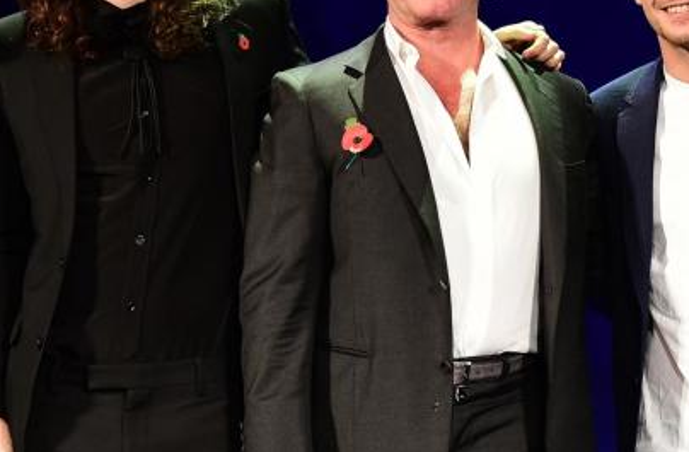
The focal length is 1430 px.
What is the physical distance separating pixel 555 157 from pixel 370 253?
43cm

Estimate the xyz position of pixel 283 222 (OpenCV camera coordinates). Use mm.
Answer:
(-114, -7, 2714)

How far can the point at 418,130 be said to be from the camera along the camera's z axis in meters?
2.77

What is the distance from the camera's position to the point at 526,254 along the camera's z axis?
275cm

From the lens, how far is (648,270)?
2855 mm

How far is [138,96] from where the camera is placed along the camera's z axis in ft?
9.58

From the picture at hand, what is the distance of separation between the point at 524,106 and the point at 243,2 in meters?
0.69

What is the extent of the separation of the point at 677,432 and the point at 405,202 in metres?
0.72

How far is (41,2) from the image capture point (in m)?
2.99

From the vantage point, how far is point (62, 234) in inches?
113

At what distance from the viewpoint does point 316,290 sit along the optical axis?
8.94 feet

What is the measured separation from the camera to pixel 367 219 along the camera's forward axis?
2710 millimetres

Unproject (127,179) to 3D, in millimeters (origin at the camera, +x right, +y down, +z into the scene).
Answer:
(-440, -94, 2905)

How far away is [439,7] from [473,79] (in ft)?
0.56

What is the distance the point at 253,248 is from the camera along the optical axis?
2748 millimetres

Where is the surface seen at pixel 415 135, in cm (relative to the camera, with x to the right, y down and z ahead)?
(14, -17, 273)

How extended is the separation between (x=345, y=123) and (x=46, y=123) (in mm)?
633

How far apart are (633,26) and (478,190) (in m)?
1.46
